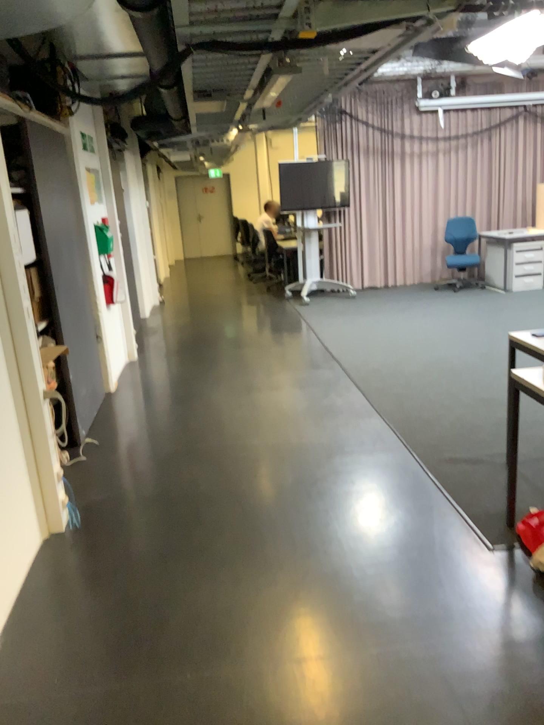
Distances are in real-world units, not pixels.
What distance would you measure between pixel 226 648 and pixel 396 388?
9.70 feet

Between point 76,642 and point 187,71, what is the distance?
8.05 ft

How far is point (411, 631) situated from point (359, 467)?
135 centimetres

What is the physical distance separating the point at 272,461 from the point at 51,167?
7.98 feet

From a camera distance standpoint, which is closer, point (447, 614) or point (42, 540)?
point (447, 614)

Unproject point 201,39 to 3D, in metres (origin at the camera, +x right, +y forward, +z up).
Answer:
(-0.26, 2.29, 1.19)

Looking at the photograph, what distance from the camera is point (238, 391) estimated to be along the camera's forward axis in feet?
16.3

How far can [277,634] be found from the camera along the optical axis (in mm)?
2209

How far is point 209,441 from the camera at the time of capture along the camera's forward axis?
13.1 ft

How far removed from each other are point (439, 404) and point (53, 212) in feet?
9.69

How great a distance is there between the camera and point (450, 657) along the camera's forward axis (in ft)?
6.73

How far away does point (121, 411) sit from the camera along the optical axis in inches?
184

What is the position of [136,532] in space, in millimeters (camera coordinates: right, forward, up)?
(-657, 2961, -868)

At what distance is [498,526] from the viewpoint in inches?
110

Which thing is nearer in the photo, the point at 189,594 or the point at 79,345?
the point at 189,594

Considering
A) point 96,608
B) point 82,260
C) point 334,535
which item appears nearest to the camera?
point 96,608

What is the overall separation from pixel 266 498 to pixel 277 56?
2096mm

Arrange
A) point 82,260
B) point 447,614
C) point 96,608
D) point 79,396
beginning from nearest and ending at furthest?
1. point 447,614
2. point 96,608
3. point 79,396
4. point 82,260

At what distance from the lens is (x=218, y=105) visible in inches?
151

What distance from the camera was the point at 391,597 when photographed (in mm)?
2371

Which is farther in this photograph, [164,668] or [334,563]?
[334,563]

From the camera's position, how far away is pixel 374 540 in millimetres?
2754

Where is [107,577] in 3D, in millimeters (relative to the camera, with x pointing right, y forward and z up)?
(-703, 2617, -962)
